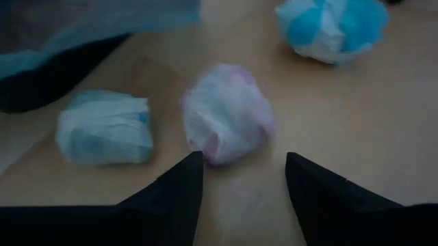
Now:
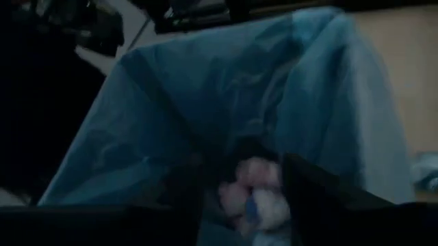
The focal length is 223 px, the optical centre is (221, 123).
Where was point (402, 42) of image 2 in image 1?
out of view
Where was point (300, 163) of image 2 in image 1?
on the gripper
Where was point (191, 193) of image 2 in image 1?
on the gripper
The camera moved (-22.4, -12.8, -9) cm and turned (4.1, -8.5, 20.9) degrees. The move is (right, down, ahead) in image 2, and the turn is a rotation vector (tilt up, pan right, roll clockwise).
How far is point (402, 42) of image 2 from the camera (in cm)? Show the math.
In image 1: out of view, so can't triangulate
Depth by eye ≈ 36.7 cm
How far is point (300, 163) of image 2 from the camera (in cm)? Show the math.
In image 1: it moves with the camera, so can't triangulate
Depth by eye ≈ 8.7 cm
